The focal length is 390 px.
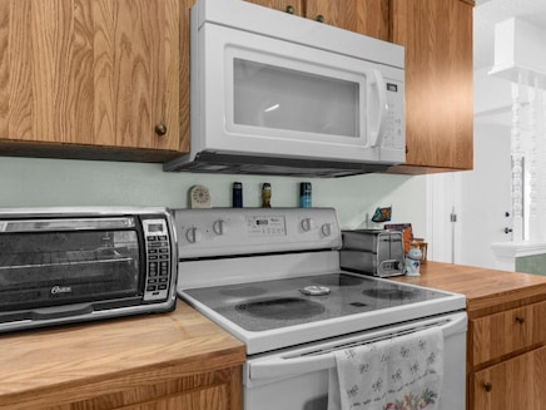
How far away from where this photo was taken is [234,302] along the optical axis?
1.23m

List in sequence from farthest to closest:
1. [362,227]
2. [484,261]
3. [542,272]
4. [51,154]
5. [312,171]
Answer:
[484,261] > [542,272] > [362,227] > [312,171] > [51,154]

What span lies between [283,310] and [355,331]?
21cm

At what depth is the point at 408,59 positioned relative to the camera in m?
1.72

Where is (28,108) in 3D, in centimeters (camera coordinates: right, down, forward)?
(-63, -25, 97)

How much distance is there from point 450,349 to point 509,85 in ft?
10.7

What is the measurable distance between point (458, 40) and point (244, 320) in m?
1.67

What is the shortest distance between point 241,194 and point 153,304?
621 millimetres

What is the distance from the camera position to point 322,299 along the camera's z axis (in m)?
1.29

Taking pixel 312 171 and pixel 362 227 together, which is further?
pixel 362 227

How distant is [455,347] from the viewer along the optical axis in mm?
1259

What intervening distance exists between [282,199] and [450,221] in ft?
8.36

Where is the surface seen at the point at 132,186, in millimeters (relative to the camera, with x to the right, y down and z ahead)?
(-517, -68, 1395)

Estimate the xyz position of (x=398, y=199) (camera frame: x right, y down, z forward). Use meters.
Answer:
(0.67, -0.02, 2.13)

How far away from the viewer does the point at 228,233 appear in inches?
57.8

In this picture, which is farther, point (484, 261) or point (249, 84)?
point (484, 261)

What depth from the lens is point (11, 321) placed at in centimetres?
89

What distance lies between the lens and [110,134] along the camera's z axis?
108 centimetres

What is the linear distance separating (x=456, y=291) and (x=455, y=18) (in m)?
1.28

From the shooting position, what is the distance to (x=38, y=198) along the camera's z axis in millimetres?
1242

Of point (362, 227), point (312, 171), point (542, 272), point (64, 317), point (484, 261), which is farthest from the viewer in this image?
point (484, 261)

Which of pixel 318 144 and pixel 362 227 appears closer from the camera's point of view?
pixel 318 144

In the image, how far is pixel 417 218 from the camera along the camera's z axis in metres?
2.22
